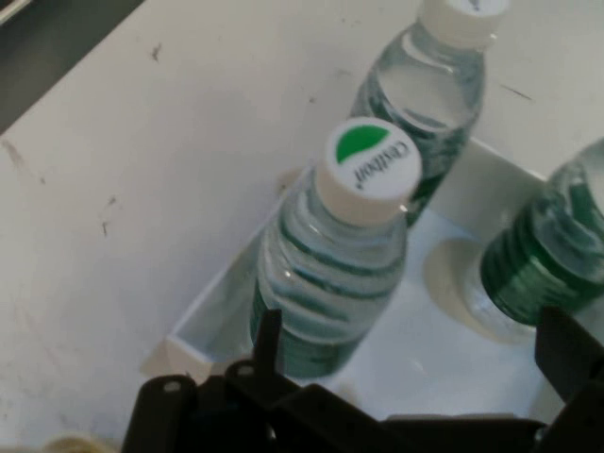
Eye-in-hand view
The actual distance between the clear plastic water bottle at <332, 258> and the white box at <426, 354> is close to 167 millimeters.
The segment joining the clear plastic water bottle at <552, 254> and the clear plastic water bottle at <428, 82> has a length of 102 millimeters.
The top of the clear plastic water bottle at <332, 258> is 186 millimeters above the table.
